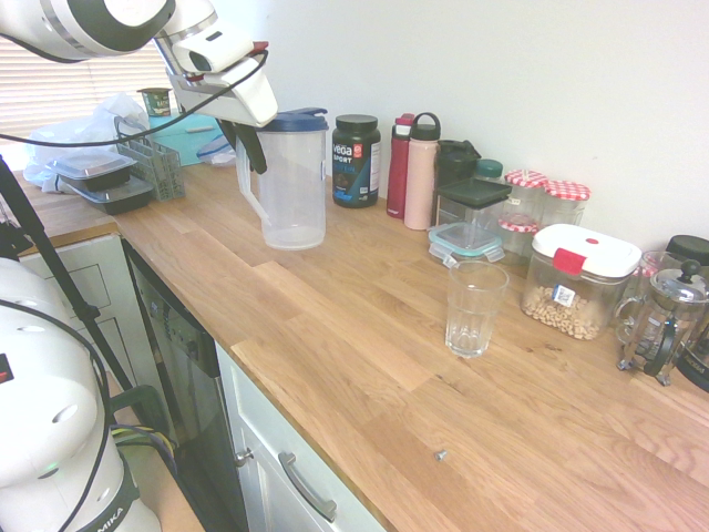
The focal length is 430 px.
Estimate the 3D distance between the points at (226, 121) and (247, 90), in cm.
11.7
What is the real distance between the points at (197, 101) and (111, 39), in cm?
18.7
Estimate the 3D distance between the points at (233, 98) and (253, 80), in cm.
3.9
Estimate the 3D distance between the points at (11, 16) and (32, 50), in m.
0.042
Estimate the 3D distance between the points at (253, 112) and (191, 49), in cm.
9.6
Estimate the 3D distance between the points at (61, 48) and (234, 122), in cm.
20.6
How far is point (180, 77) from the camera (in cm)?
60.9
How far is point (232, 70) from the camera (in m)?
0.515
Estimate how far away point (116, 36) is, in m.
0.431
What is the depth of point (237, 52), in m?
0.509
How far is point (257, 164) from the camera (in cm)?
66.7
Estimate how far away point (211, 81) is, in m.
0.558
